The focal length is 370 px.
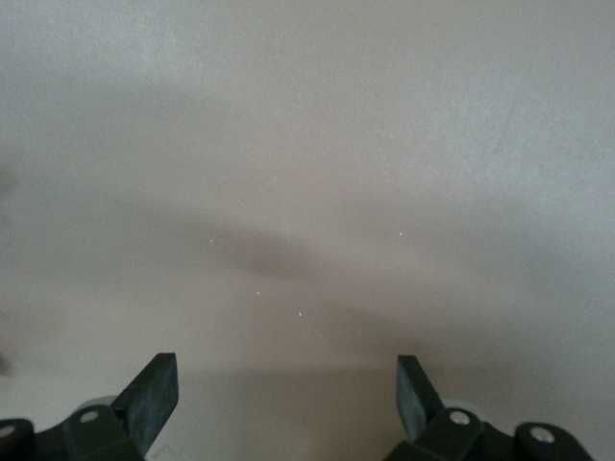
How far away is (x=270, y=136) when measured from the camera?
246 mm

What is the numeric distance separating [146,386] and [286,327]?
0.553 feet

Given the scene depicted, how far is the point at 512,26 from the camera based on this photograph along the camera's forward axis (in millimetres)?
226

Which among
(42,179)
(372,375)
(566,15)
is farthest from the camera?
(372,375)

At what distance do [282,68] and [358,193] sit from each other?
0.095 meters

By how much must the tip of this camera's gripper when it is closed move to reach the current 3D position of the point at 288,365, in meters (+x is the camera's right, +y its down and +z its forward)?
(-0.007, 0.042, 0.131)

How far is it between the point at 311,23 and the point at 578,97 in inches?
6.96

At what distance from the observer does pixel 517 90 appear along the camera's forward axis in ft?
0.775

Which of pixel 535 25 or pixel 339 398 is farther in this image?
pixel 339 398

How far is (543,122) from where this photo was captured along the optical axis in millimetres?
242

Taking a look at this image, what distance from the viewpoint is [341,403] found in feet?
1.002

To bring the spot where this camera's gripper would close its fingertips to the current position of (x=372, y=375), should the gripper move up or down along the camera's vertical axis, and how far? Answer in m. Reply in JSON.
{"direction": "down", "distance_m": 0.050}

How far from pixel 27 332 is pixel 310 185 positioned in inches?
9.87

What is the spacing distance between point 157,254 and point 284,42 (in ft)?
0.556

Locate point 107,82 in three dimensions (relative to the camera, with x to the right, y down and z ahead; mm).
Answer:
(-131, -98, 237)

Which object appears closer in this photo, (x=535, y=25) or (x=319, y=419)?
(x=535, y=25)

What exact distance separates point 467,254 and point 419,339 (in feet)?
0.247

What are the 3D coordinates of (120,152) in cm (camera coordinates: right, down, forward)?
(-12.8, -5.6, 25.0)

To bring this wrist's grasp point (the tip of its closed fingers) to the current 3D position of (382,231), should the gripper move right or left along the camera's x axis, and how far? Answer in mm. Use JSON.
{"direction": "right", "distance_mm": 62}

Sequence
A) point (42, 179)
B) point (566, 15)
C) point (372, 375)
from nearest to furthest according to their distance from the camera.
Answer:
point (566, 15)
point (42, 179)
point (372, 375)

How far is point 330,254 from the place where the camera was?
0.882 ft

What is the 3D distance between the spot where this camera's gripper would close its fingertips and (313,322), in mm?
121

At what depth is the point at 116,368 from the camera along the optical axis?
0.298 metres

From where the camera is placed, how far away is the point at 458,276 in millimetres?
273

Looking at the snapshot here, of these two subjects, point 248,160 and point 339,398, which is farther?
point 339,398

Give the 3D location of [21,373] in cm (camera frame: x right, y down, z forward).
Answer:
(-23.5, 11.3, 30.0)

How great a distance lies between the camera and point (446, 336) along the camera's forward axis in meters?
0.287
